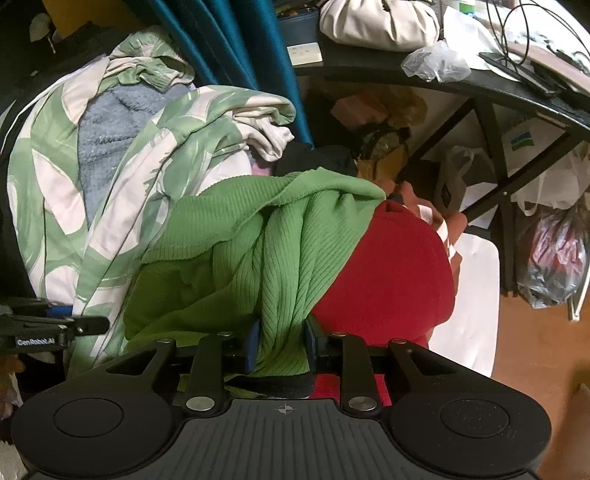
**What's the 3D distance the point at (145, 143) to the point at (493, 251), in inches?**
The 3D distance between the point at (145, 143) and the point at (493, 251) comes to 19.9 in.

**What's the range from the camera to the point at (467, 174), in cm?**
In camera coordinates, the point at (467, 174) has a depth of 66.0 cm.

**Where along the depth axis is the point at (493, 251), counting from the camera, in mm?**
From the lens, the point at (493, 251) is about 348 mm away.

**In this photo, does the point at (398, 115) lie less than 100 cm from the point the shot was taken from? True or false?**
True

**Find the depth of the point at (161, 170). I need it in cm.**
The estimated depth of the point at (161, 170) from the camera is 21.9 cm.

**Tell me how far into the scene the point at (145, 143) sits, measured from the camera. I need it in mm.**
In this image, the depth of the point at (145, 143) is roughly 236 mm.

